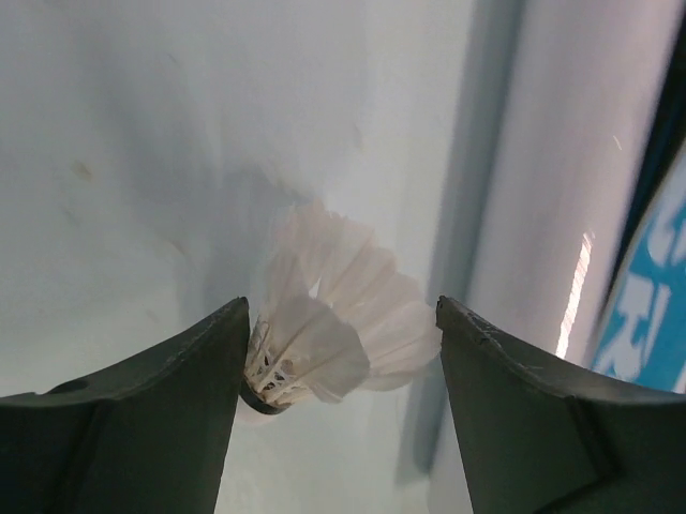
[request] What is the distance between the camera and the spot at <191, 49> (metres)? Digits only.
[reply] 0.139
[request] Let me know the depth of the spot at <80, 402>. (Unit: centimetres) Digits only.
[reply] 6.1
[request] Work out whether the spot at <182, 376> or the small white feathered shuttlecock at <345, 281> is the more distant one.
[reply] small white feathered shuttlecock at <345, 281>
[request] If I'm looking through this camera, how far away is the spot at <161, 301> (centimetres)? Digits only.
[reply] 15.6
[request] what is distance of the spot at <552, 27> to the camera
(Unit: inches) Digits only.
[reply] 6.8
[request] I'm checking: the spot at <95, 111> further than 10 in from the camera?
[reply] No
